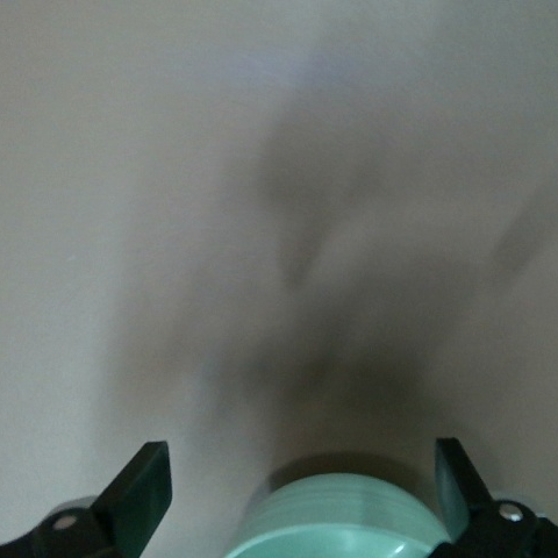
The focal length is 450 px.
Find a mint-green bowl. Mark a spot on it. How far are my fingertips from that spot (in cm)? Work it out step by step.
Where the fingertips would meet: pixel (304, 444), depth ≈ 16.4 cm
Mint-green bowl: pixel (340, 514), depth ≈ 19.9 cm
Ahead = object depth - fingertip depth = 19.9 - 16.4 = 3.5 cm
Right of the fingertips ≈ 1.3 cm
Down from the fingertips ≈ 4.4 cm
Straight-line distance = √(ahead² + right² + down²) = √(3.5² + 1.3² + 4.4²) = 5.8 cm
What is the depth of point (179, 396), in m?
0.231
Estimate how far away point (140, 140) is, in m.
0.180
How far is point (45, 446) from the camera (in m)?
0.250
